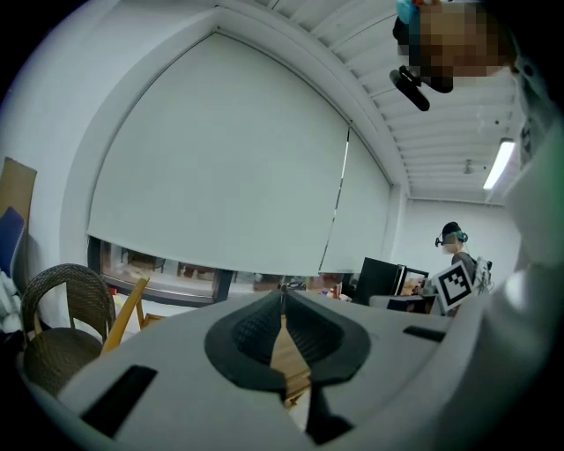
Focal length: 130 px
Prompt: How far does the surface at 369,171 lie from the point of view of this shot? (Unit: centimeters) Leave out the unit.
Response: 167.0

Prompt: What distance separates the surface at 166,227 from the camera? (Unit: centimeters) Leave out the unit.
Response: 58.3

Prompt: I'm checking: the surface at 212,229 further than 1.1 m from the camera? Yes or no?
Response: No.

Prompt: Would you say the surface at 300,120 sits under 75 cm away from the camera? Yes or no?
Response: No.

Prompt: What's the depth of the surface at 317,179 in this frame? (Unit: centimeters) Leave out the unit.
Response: 110.3

